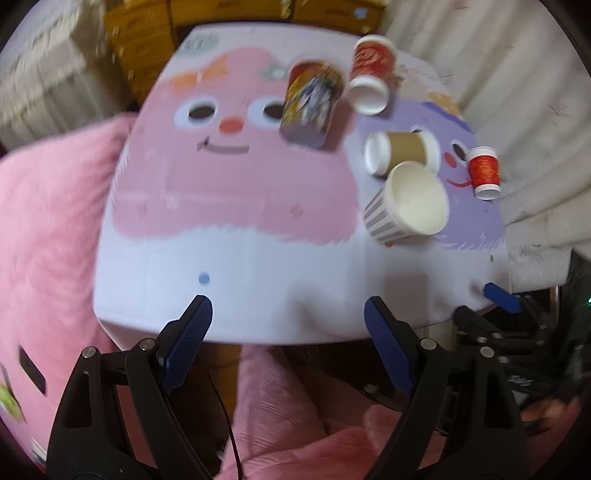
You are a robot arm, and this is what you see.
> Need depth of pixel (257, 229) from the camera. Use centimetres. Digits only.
24.6
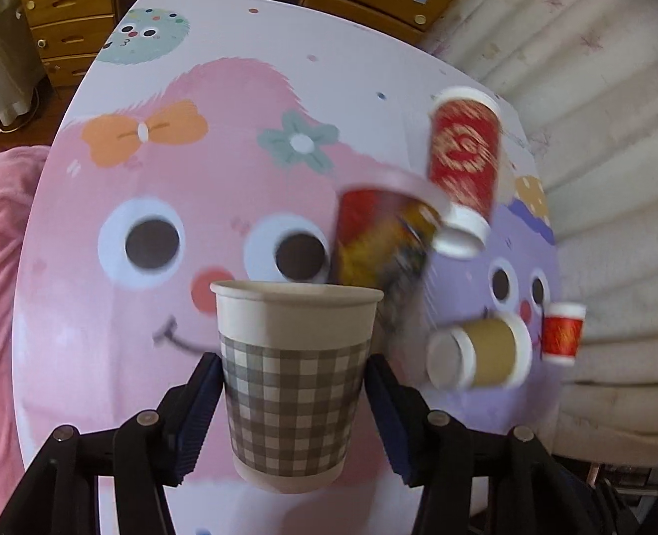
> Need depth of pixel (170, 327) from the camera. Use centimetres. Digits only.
18.8
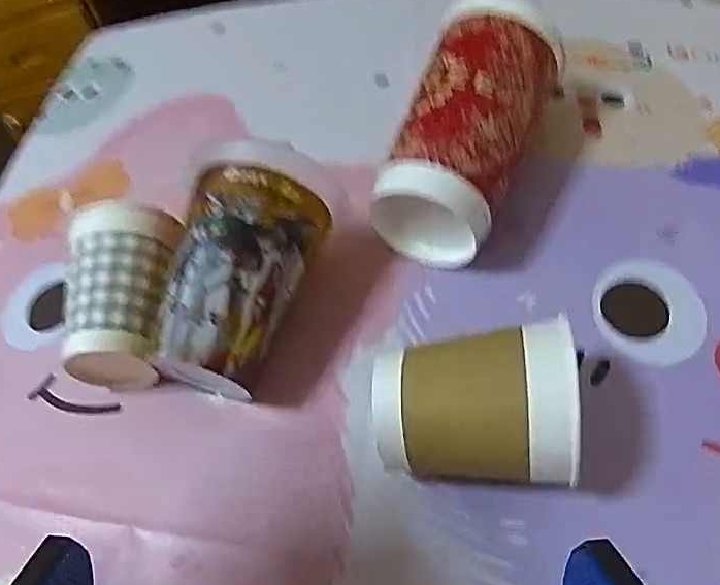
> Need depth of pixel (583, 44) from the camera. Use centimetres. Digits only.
47.9
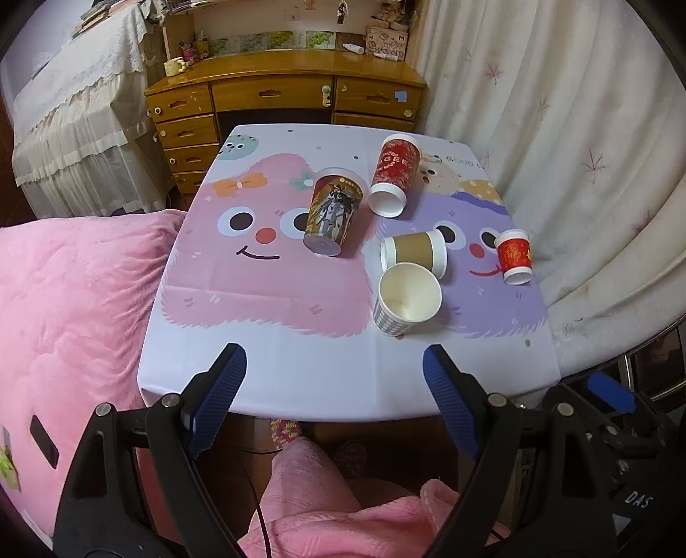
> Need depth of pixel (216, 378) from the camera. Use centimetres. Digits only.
8.6
